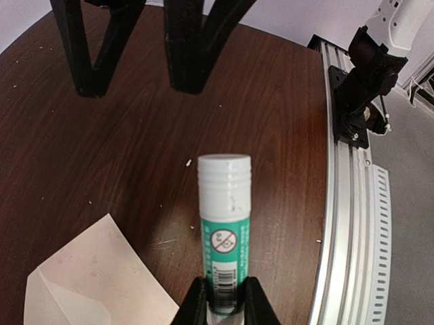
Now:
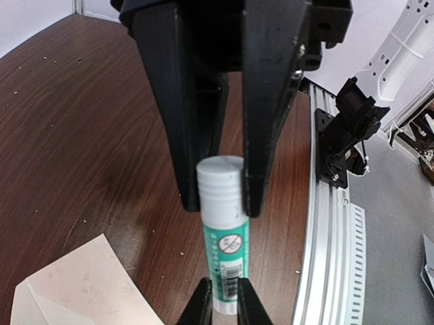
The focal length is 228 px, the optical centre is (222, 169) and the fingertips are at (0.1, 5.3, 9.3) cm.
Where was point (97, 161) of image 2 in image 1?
[100, 140]
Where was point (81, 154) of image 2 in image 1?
[83, 136]
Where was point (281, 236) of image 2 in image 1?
[299, 202]
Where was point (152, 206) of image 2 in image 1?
[159, 180]
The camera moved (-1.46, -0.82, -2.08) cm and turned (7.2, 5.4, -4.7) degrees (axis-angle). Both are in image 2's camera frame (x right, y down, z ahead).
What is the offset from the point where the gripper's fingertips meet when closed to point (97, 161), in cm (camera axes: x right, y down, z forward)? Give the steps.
In image 1: (100, 140)
Lens distortion: large, but it has little effect on this depth
With the camera's turn undone = (100, 140) rotated by (-7.2, -5.4, 4.7) degrees = (74, 157)
Disparity in x = 74 - 97 = -23 px
Pixels from centre = 74 - 222 = -148 px
Depth = (focal length * move right - pixels from centre * move ahead) / disparity = (228 * (-1.46) - (-148) * (-2.08)) / (-23) = (-332.88 - 307.84) / (-23) = -640.72 / (-23) = 27.9 cm
Right of the camera ≈ -17.0 cm
Down from the camera ≈ -1.1 cm
Offset = (right, down, depth) - fingertips = (-17.0, -1.1, 27.9) - (0.1, 5.3, 9.3) = (-17.1, -6.4, 18.6) cm
Would closing now pinch that exact spot? no
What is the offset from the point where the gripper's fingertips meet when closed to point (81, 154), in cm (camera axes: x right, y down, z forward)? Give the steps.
In image 1: (83, 136)
Lens distortion: large, but it has little effect on this depth
With the camera's turn undone = (83, 136) rotated by (-7.2, -5.4, 4.7) degrees = (56, 151)
Disparity in x = 56 - 81 = -25 px
Pixels from centre = 56 - 222 = -166 px
Depth = (focal length * move right - pixels from centre * move ahead) / disparity = (228 * (-1.46) - (-166) * (-2.08)) / (-25) = (-332.88 - 345.28) / (-25) = -678.16 / (-25) = 27.1 cm
Right of the camera ≈ -19.3 cm
Down from the camera ≈ -2.0 cm
Offset = (right, down, depth) - fingertips = (-19.3, -2.0, 27.1) - (0.1, 5.3, 9.3) = (-19.4, -7.3, 17.8) cm
Would closing now pinch that exact spot? no
